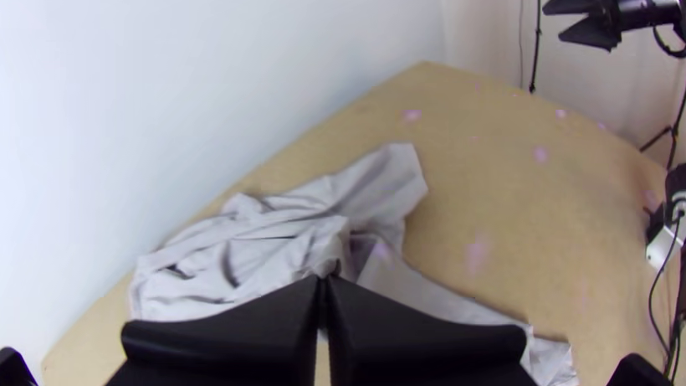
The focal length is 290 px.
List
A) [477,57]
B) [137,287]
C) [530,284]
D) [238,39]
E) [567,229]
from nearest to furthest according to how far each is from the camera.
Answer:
[530,284], [567,229], [137,287], [238,39], [477,57]

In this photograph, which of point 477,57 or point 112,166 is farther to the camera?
point 477,57

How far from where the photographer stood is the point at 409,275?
309mm

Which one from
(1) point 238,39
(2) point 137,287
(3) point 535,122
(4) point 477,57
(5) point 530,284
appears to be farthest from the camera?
(4) point 477,57

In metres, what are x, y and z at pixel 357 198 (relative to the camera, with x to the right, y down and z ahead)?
(0.021, 0.007, 0.416)

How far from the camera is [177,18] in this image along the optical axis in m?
0.32

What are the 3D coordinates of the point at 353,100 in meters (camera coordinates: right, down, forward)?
(0.027, -0.224, 0.675)

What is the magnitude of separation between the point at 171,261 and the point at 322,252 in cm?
23.7

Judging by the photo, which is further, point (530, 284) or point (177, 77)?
point (177, 77)

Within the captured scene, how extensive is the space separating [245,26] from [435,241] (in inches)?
17.53

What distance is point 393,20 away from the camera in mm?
662

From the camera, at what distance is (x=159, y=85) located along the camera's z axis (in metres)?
0.35

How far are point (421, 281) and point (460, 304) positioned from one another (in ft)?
0.17

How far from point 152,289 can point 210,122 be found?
28.8cm

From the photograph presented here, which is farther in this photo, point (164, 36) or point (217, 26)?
point (217, 26)

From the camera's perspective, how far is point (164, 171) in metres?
0.41

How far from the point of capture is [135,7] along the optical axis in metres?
0.26

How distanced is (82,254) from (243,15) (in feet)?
1.60

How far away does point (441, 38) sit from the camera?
868 millimetres

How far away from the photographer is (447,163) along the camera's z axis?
444 mm

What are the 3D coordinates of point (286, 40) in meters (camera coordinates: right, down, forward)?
(-0.101, -0.287, 0.482)

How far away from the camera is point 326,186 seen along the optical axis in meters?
0.44

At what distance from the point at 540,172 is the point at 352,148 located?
0.33 m
